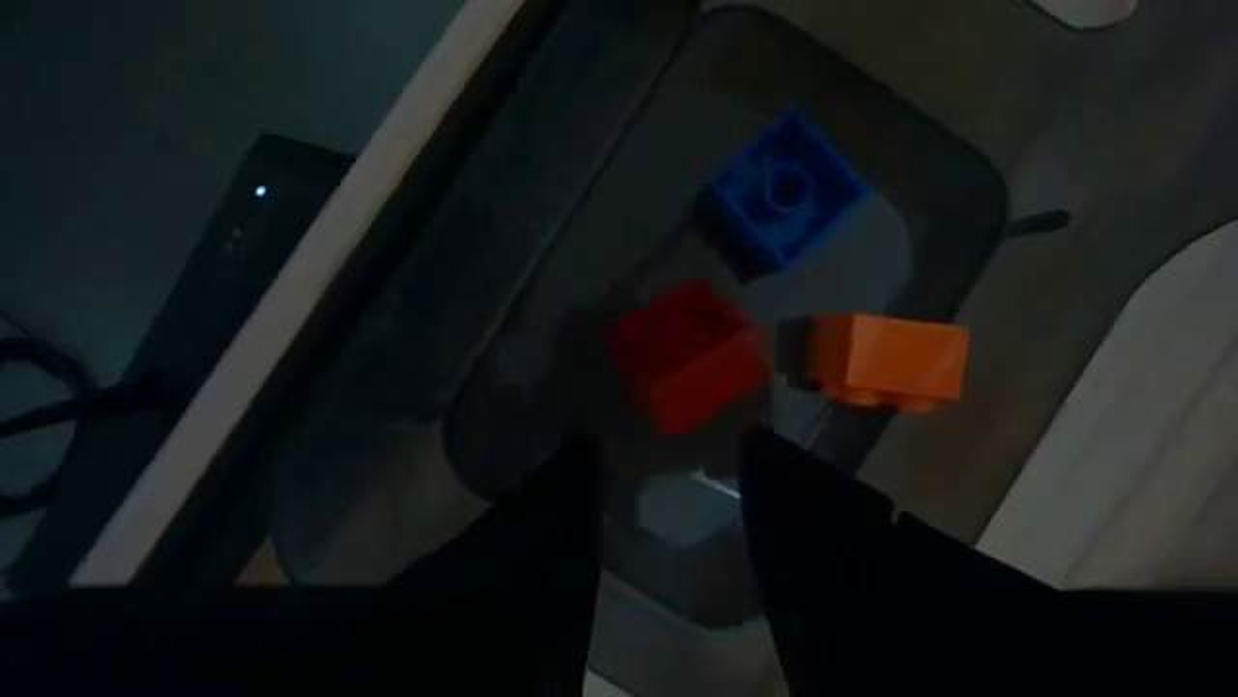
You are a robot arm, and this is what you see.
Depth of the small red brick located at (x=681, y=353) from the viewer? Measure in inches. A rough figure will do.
6

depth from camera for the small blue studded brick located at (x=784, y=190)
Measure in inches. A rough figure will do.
7

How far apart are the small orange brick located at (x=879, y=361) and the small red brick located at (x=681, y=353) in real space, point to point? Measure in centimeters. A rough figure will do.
5

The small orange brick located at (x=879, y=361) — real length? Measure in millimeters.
43

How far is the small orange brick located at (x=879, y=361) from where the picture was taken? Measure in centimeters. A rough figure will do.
16

